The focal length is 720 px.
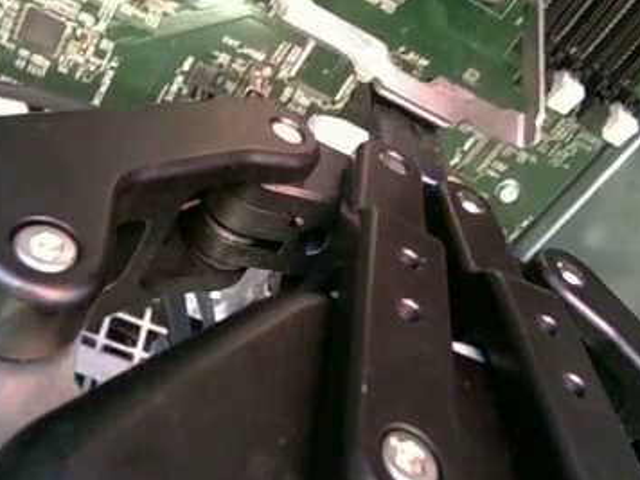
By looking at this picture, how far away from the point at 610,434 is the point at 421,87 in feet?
0.314

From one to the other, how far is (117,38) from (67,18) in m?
0.014

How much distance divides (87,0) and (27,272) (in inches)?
5.56

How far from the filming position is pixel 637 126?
19.4 centimetres

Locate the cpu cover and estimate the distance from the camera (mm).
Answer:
(529, 35), 189 mm

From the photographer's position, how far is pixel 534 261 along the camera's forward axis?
122 mm

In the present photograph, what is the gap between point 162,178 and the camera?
3.62 inches

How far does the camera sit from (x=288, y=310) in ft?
0.280

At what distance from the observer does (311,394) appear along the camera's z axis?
0.076m

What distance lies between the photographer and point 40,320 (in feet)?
0.224

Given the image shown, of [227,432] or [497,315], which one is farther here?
[497,315]

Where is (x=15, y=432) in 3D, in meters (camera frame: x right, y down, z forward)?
(-0.028, 0.017, 0.067)

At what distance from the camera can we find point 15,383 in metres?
0.070

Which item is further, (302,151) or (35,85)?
(35,85)

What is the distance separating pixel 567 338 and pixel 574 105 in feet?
0.431

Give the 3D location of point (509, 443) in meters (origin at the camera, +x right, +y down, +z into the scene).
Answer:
(0.022, 0.023, 0.084)

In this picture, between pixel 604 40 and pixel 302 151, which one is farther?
pixel 604 40

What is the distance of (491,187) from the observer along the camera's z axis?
228mm
